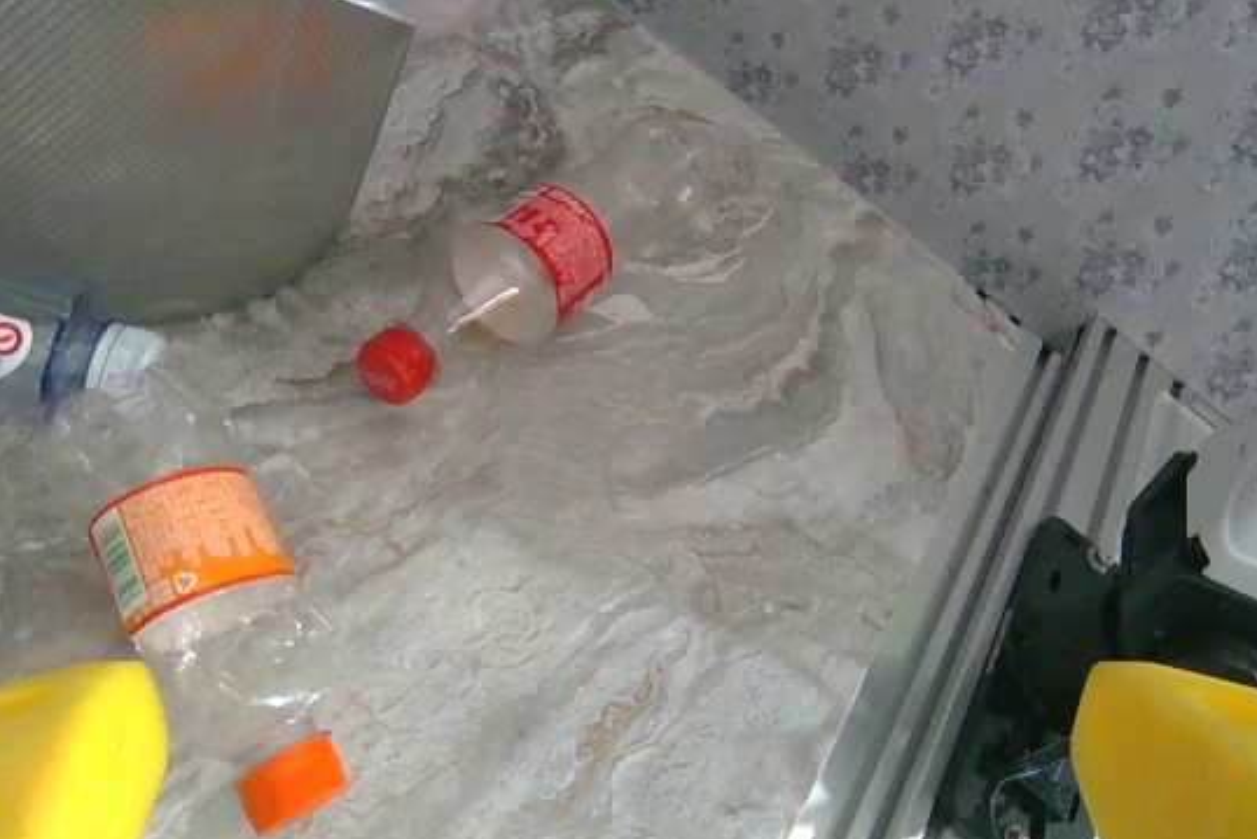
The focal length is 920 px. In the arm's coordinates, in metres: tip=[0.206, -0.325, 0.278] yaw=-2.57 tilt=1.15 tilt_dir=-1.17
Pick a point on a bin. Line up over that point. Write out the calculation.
Bin: pixel (80, 66)
Where the gripper would land: below the image
Offset right in the image: about -0.126 m
Offset up in the image: about 0.203 m
Image right, in the arm's axes = (cos(yaw), sin(yaw)) = (cos(-2.57), sin(-2.57)) = (-0.841, -0.541)
Image up, in the arm's axes = (-sin(yaw), cos(yaw)) = (0.541, -0.841)
Move = offset right * image right + offset up * image up = -0.126 * (-0.841, -0.541) + 0.203 * (0.541, -0.841) = (0.216, -0.103) m
Goal = tip + move = (0.206, -0.325) + (0.216, -0.103) = (0.422, -0.428) m
Length of the move = sqrt(0.216^2 + (-0.103)^2) = 0.239 m
Lined up before moving (within 0.02 m)? 0.239 >= 0.02, so no
